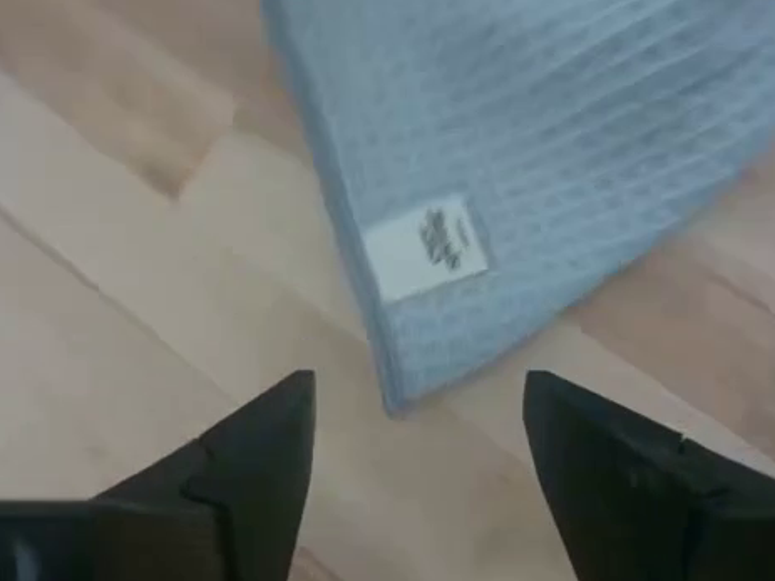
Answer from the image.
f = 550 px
Q1. How far should the hand move laterally to line up with the light grey towel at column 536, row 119 in m?
A1. right: 0.044 metres

Q2. How far does the TCP still need to travel forward to reach the level of the small white tag in m?
A2. approximately 0.076 metres

Q3. Measure how far the small white tag sits above or below the gripper's centerline in the wrist view. (Unit: m)
A3. up: 0.008 metres

